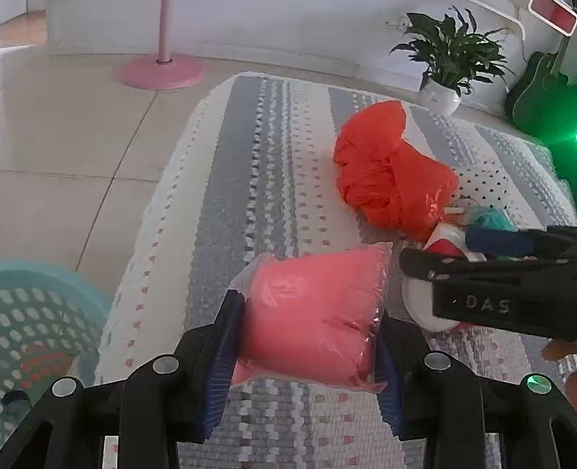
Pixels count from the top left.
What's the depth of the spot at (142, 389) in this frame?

about 69 millimeters

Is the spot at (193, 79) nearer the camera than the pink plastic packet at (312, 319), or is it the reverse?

the pink plastic packet at (312, 319)

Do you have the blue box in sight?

no

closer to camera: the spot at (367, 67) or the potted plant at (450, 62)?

the potted plant at (450, 62)

